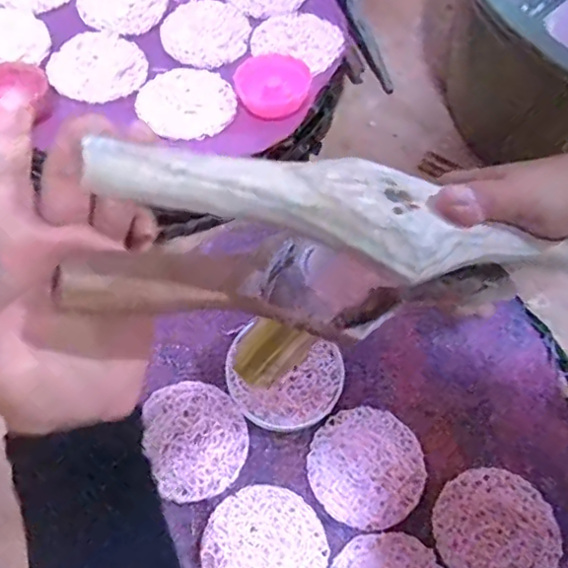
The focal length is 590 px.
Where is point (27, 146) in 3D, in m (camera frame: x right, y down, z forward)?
(-0.110, -0.059, 0.246)

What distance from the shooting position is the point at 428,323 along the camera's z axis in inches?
18.24

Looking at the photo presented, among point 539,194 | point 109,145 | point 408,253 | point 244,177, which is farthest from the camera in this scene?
point 539,194

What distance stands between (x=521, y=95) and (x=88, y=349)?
420mm

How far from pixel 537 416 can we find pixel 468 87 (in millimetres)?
295

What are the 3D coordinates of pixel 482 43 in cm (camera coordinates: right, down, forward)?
(16.7, -20.2, 50.2)

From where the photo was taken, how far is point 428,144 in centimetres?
58.3

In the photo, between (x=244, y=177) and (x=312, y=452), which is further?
(x=312, y=452)

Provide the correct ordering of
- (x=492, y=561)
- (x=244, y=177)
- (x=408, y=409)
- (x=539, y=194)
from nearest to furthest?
(x=244, y=177) → (x=539, y=194) → (x=492, y=561) → (x=408, y=409)

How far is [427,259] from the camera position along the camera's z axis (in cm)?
26.3

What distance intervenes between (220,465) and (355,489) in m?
0.094

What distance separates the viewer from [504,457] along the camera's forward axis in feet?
1.380

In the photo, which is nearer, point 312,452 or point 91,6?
point 312,452

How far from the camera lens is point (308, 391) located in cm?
43.3

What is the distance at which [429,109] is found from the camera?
23.59 inches

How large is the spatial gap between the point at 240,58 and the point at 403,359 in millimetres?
291

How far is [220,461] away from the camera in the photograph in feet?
1.331

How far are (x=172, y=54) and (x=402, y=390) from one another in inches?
13.49

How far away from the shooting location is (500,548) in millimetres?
387

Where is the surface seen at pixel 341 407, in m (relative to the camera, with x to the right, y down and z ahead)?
(0.043, 0.093, 0.443)

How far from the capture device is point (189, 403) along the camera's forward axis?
418 mm

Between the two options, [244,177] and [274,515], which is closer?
[244,177]

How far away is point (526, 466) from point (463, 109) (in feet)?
1.064
